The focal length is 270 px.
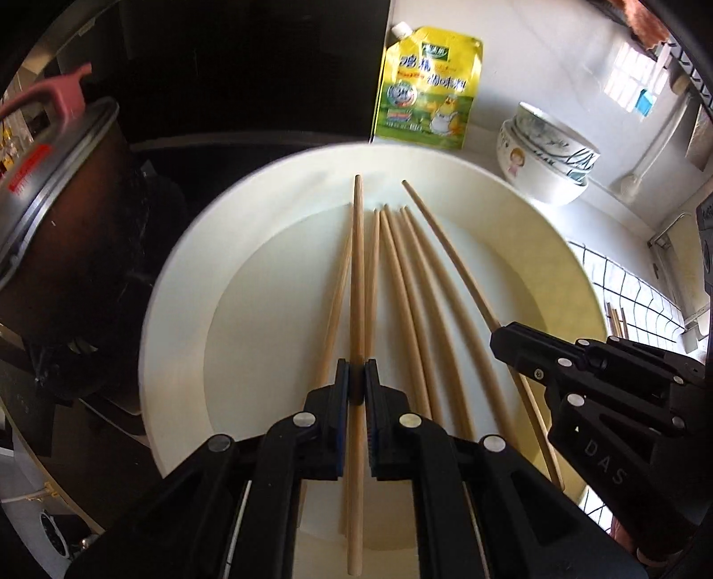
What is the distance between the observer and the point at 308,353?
0.166 m

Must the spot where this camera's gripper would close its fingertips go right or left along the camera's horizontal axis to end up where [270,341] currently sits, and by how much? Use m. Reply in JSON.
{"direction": "left", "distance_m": 0.054}

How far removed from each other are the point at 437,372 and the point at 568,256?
135 millimetres

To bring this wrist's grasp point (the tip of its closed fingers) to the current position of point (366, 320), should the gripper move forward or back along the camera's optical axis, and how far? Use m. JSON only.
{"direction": "forward", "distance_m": 0.044}

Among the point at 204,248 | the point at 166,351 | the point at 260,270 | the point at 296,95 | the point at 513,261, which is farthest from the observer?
the point at 296,95

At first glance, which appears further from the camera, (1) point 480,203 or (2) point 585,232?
(2) point 585,232

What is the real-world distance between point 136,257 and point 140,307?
3.9 centimetres

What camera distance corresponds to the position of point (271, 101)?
25.7 centimetres

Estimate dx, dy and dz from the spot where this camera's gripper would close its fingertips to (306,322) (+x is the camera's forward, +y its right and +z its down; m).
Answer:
(0.045, -0.032, -0.019)

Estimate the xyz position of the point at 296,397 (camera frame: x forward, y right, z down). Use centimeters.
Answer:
(15.4, -3.6, 5.9)

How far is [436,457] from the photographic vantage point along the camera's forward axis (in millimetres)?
61

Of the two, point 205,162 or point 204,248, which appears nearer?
point 204,248

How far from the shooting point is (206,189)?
0.861ft

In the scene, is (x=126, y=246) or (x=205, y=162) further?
(x=205, y=162)

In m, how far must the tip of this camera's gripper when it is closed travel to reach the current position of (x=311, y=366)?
0.043

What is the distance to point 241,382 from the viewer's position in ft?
0.505

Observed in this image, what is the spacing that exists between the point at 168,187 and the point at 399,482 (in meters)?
0.298

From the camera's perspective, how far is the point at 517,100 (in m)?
0.252

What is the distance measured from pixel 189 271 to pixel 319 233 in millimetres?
103

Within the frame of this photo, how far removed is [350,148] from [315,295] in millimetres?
108

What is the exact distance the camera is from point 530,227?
18.0cm

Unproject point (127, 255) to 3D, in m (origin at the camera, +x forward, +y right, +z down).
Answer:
(0.138, -0.158, -0.030)

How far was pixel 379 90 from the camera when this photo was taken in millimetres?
260

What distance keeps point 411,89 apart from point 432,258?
240 millimetres

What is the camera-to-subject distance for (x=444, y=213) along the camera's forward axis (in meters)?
0.221

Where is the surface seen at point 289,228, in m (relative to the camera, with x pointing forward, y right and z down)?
(0.206, -0.052, -0.055)

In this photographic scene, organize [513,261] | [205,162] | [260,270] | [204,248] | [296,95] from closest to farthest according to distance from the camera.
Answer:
1. [204,248]
2. [260,270]
3. [513,261]
4. [296,95]
5. [205,162]
